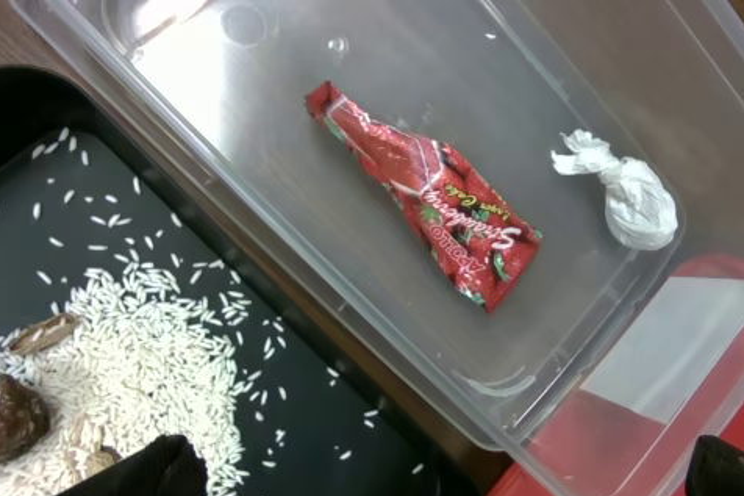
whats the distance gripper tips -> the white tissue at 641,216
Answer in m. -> The gap is 0.214 m.
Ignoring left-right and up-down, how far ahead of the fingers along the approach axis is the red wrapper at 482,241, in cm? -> Still 17.2 cm.
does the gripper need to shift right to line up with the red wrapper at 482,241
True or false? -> true
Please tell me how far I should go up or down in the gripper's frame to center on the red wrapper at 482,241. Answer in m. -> Go 0.023 m down.
